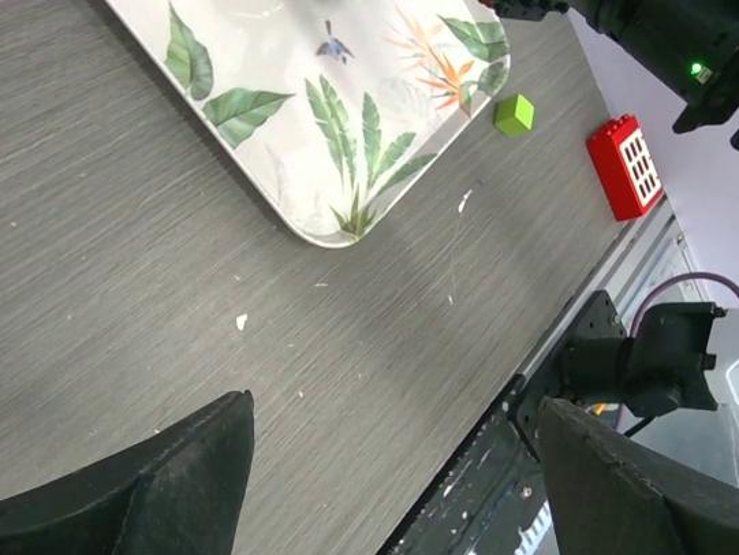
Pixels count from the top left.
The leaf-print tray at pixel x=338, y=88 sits 16.7 inches from the camera.
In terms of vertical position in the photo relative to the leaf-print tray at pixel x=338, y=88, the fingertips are further down.
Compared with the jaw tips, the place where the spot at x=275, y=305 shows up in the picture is higher.
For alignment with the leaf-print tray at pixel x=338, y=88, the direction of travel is left.
